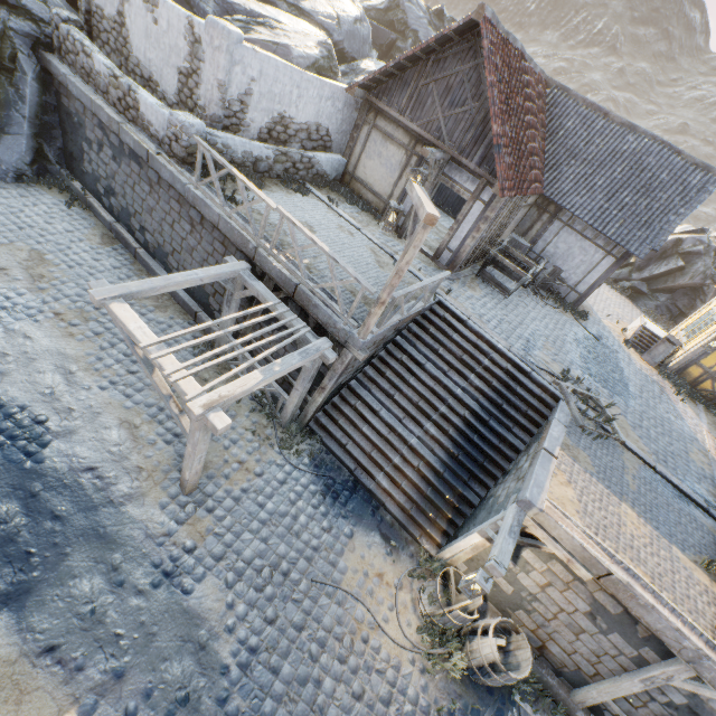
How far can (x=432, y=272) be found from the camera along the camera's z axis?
11914 mm

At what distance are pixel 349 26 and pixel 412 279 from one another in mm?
18047

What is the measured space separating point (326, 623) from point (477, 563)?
3.45m

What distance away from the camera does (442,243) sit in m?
12.1

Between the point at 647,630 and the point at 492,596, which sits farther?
the point at 492,596

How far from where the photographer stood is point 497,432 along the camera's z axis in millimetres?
9492

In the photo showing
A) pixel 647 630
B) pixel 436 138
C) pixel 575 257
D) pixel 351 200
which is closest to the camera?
pixel 647 630

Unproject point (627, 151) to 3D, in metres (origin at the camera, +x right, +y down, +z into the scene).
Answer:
(10.03, -7.70, 13.35)

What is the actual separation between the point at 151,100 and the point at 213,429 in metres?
9.60

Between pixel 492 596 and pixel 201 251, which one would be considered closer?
pixel 492 596

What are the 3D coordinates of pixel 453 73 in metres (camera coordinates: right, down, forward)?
(2.67, -7.94, 9.98)

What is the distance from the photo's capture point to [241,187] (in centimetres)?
828

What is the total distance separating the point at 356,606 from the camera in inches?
287

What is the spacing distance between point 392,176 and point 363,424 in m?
8.57

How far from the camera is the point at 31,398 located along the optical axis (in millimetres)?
7434

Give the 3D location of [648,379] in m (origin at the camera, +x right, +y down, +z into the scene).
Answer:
(10.83, 0.81, 13.35)

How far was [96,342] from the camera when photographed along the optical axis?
8.88 meters

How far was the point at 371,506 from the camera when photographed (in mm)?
8938

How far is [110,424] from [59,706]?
4.54m

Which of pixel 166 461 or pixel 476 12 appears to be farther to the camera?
pixel 476 12

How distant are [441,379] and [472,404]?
1059 millimetres

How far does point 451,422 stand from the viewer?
9.63 meters

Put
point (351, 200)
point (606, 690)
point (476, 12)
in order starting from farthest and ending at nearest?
point (351, 200), point (476, 12), point (606, 690)
